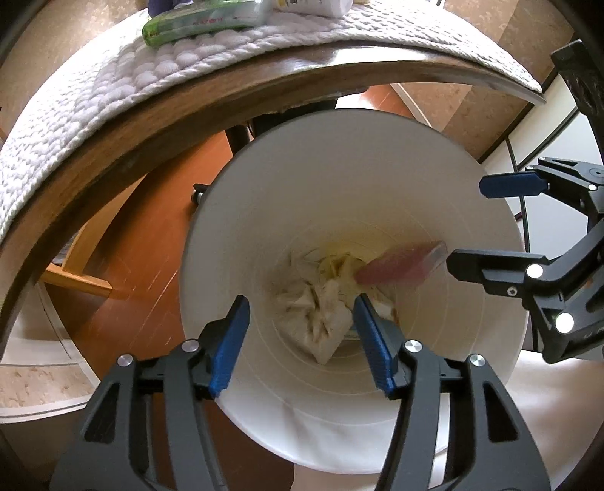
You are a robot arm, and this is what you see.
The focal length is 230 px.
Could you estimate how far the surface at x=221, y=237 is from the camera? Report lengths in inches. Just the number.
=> 5.2
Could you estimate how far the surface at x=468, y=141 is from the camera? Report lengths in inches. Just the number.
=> 35.5
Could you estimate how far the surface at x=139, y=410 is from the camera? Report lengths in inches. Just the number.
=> 1.8
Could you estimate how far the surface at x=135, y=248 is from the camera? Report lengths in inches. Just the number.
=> 33.1
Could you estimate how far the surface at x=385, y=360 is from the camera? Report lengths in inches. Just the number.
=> 2.9
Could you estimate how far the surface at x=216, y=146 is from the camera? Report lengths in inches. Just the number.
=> 39.6
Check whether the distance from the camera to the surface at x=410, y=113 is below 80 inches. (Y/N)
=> Y
